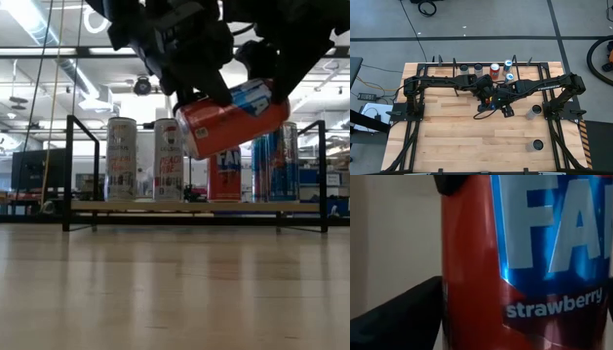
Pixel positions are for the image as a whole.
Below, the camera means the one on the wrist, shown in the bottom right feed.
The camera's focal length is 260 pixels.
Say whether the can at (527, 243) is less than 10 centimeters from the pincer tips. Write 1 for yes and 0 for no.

1

